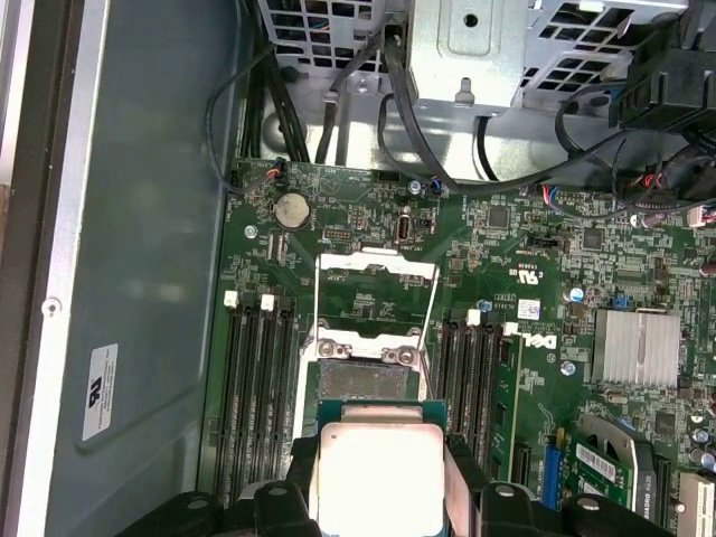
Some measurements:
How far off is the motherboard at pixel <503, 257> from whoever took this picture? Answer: about 10 inches
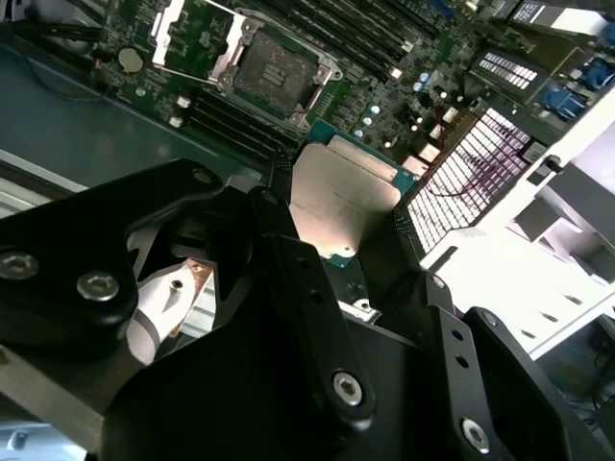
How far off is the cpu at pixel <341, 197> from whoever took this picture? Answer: about 6 inches
